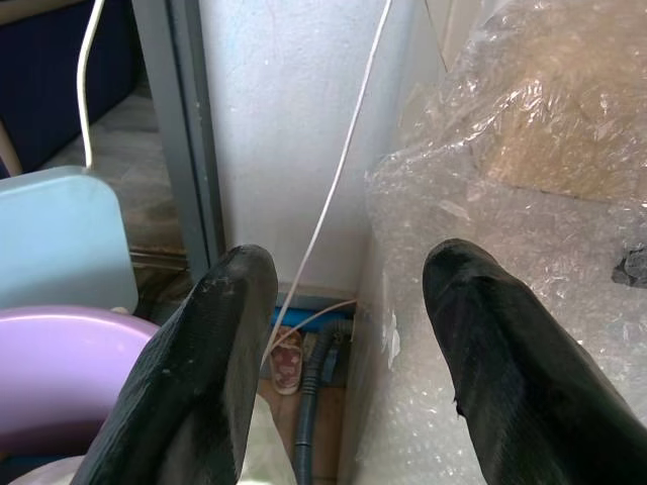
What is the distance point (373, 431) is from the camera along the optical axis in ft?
1.083

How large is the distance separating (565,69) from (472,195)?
55mm

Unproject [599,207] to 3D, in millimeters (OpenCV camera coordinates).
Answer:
(104, -13, 156)

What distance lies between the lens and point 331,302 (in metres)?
0.990

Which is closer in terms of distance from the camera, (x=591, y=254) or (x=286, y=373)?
(x=591, y=254)

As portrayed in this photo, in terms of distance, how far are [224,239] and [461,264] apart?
0.872m

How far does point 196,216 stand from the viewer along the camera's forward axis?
0.835m

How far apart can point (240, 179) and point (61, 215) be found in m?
0.477

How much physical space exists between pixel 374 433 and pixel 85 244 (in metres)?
0.316

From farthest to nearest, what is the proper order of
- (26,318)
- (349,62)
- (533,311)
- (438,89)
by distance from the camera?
(349,62)
(26,318)
(438,89)
(533,311)

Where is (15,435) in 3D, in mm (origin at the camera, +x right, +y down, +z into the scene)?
(-269, 168, 350)

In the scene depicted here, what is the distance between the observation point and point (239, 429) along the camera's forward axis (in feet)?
0.226

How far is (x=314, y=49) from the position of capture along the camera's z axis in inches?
25.86

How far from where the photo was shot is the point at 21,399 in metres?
0.342

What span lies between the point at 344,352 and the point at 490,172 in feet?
2.629

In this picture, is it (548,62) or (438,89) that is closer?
(548,62)

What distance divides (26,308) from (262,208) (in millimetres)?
574

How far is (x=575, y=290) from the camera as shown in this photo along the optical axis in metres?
0.172

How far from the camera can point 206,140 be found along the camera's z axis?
74.7cm

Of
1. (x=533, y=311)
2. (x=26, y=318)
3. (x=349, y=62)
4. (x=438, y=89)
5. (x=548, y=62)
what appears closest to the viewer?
(x=533, y=311)

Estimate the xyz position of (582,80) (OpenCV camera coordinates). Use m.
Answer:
(0.090, -0.057, 0.146)

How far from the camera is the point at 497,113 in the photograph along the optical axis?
0.514ft
